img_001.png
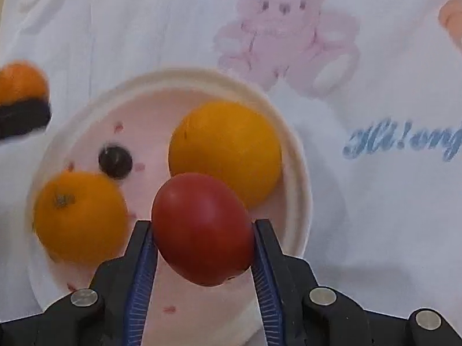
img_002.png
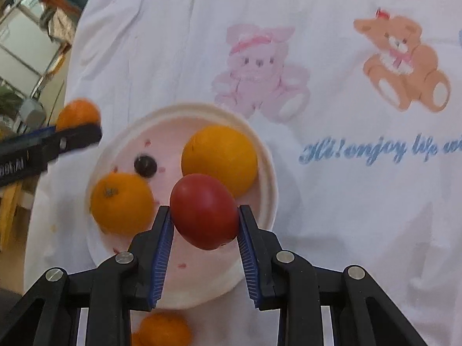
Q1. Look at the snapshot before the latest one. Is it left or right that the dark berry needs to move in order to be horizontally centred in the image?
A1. Right.

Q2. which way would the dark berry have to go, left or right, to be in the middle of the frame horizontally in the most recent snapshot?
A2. Right.

